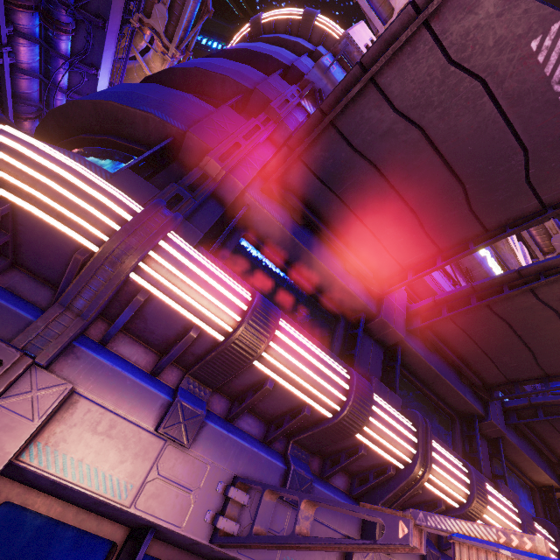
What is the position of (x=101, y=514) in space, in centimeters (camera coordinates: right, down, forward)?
(-182, 239, 286)

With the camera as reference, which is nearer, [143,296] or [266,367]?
[143,296]

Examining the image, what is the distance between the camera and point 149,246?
9.22 feet

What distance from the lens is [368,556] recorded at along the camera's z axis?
3893 millimetres

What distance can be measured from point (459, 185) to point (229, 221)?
4.16m

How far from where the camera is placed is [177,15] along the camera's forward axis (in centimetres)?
1434

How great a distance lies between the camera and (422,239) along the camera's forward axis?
5824 mm

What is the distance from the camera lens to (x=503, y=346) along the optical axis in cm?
711

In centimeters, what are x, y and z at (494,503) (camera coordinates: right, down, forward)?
(387, 403, 505)

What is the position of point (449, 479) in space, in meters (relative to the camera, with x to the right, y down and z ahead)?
(2.72, 3.20, 4.50)

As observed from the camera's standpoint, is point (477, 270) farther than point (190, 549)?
Yes

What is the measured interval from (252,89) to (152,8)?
13.4 metres

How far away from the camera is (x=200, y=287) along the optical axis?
3084 mm

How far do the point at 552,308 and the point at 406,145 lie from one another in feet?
15.9

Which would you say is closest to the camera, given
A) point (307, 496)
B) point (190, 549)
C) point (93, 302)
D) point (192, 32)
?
point (307, 496)

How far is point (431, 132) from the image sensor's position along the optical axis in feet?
14.8

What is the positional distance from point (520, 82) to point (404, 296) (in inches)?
191

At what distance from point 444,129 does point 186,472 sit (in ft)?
19.4

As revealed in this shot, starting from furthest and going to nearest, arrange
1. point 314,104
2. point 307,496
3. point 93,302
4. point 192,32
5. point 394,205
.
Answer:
point 192,32, point 314,104, point 394,205, point 93,302, point 307,496

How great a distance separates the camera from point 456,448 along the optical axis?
7.60m

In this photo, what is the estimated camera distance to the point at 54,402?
2.53m

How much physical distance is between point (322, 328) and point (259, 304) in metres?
3.28

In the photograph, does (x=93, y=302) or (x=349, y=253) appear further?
(x=349, y=253)
